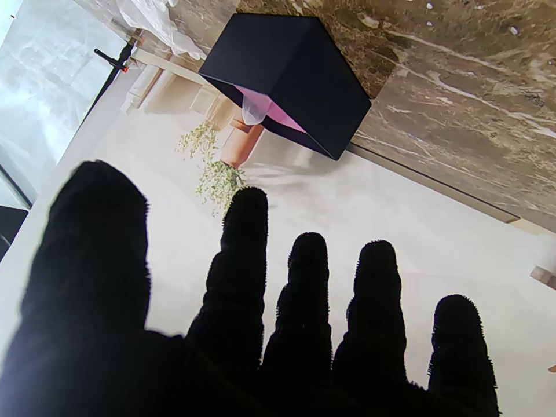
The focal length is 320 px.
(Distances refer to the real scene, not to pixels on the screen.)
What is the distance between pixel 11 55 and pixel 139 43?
2069 mm

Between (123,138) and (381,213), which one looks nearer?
(381,213)

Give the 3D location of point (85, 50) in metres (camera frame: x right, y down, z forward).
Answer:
(-1.094, -0.895, 1.794)

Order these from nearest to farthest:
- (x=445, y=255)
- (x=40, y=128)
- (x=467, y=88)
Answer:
(x=467, y=88) → (x=445, y=255) → (x=40, y=128)

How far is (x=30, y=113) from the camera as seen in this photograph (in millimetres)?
1994

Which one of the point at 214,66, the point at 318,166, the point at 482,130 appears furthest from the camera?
the point at 318,166

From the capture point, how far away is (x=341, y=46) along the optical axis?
28.0cm

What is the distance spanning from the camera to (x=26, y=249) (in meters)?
1.040

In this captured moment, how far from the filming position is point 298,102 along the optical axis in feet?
0.932

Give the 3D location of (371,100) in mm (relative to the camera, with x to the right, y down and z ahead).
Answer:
(103, -118, 349)

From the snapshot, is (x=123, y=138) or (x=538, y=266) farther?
(x=123, y=138)

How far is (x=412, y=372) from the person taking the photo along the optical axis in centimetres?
51.6

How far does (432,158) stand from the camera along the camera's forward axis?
40.9 cm

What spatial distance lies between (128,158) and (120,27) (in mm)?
364

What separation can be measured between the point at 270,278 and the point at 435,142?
431mm

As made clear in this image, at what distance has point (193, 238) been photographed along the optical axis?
2.578ft

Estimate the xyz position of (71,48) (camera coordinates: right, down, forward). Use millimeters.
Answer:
(-1213, -936, 1853)

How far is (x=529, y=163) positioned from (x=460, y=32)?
0.164 m

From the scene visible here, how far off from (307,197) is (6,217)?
368.7 cm

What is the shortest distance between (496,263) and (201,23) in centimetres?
56.6

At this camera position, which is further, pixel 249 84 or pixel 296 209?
pixel 296 209

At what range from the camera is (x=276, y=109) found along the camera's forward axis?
41.3 centimetres

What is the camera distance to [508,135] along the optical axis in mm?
262
